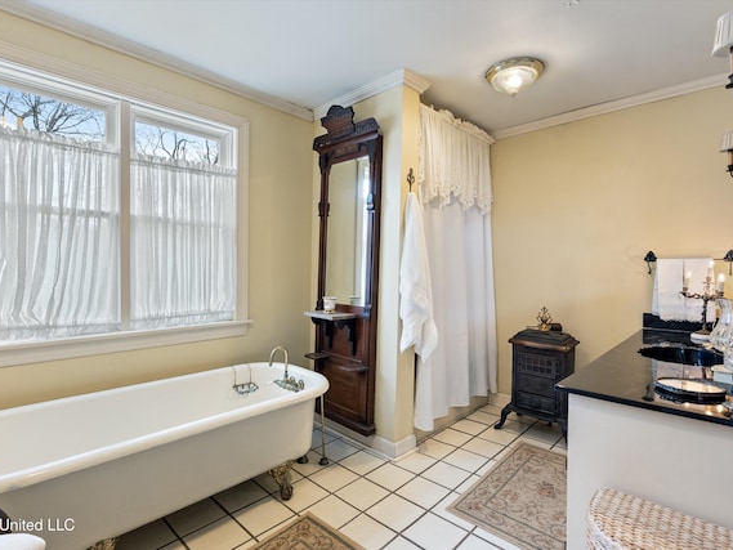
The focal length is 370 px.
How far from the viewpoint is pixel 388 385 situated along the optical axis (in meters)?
2.71

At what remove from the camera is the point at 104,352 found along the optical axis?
236cm

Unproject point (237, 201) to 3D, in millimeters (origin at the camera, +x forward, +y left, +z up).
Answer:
(2916, 997, 569)

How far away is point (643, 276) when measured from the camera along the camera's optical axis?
2830 mm

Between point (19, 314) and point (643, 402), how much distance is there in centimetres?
296

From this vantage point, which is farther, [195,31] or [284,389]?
[284,389]

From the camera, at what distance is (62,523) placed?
148 cm

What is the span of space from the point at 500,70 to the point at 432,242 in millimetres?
1271

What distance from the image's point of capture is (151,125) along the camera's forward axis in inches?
103

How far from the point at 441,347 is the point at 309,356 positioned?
1071 millimetres

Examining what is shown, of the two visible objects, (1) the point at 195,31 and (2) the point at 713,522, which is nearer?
(2) the point at 713,522

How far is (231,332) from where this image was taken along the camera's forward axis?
2.94 metres

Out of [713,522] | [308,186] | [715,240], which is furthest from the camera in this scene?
[308,186]

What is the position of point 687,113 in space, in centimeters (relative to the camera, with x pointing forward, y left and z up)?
(265, -231, 116)

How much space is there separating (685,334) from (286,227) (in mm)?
3096

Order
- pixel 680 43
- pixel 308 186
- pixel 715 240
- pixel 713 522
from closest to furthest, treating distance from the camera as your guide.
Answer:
pixel 713 522
pixel 680 43
pixel 715 240
pixel 308 186

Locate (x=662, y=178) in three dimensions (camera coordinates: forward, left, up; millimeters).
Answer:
(2751, -2215, 722)

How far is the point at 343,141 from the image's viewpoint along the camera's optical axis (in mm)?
2926

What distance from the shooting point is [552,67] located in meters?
2.47

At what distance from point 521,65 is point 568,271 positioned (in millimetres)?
1741

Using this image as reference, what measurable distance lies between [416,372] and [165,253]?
200cm

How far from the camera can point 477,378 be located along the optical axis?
3.40 meters
